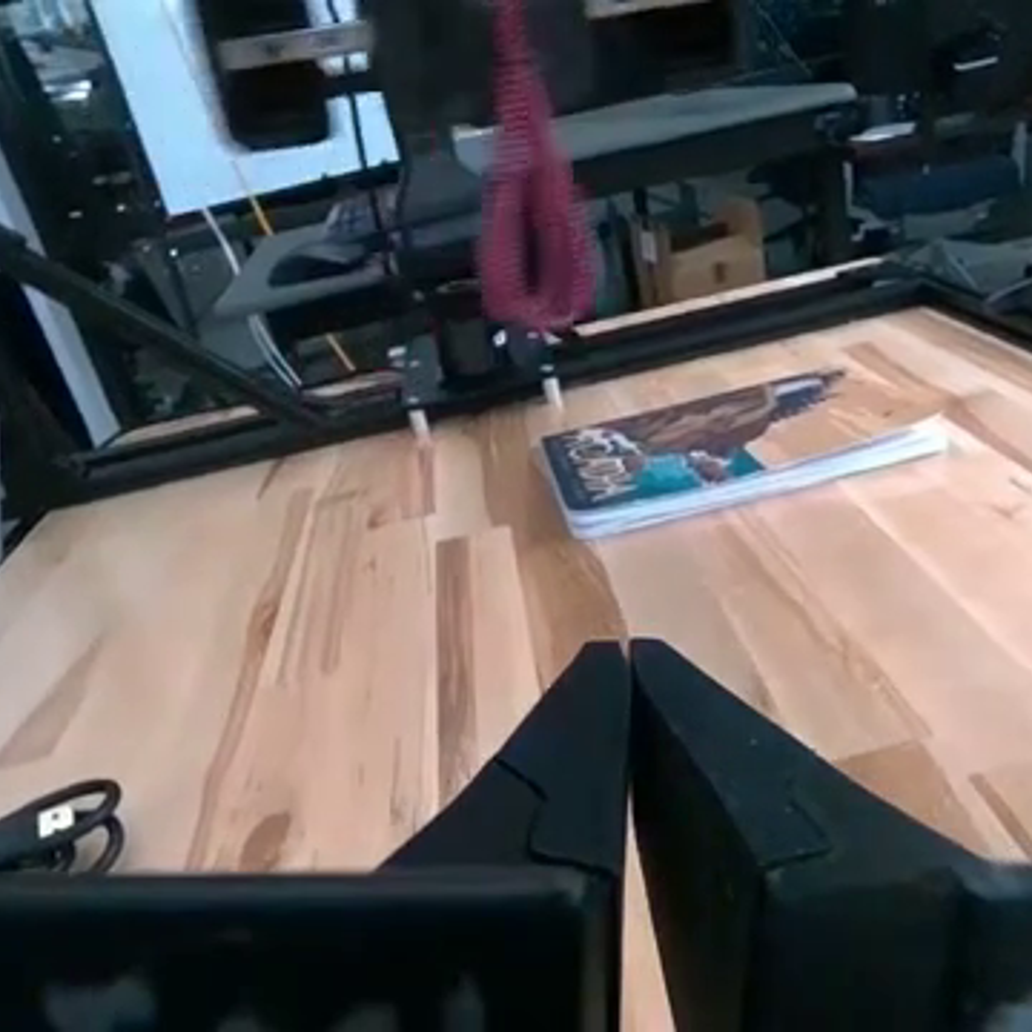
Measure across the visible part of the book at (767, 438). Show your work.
Physical size ≈ 24.3 cm
Opposite edges: (556, 491), (934, 397)
Apparent size = √((934 - 556)² + (491 - 397)²) = 390 px
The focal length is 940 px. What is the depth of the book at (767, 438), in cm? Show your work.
Depth = focal length · physical size / apparent size = 940 · 24.3 / 390 = 58.6 cm
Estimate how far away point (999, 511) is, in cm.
44.4
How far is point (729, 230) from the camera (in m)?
3.14
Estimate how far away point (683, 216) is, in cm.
310.4
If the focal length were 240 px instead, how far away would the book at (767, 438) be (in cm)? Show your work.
Depth = focal length · physical size / apparent size = 240 · 24.3 / 390 = 15.0 cm
